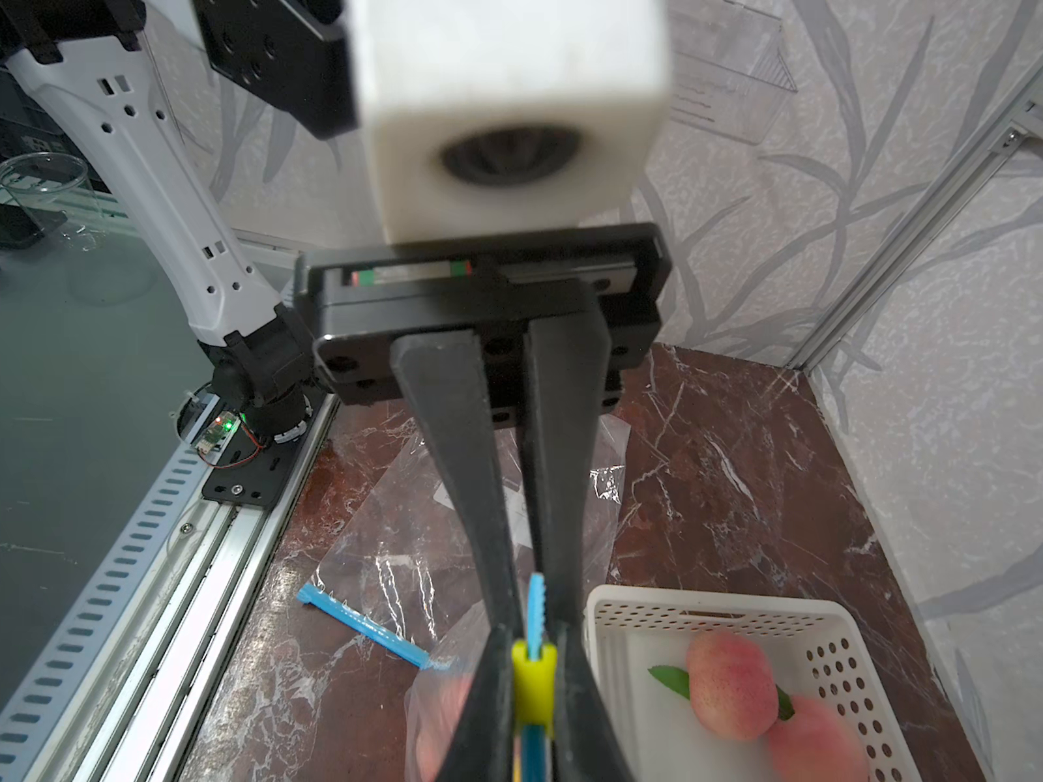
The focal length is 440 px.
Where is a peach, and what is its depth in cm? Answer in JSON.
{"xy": [728, 663], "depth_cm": 37.6}
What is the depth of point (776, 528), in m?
0.55
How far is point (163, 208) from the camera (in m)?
0.32
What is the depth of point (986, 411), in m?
0.50
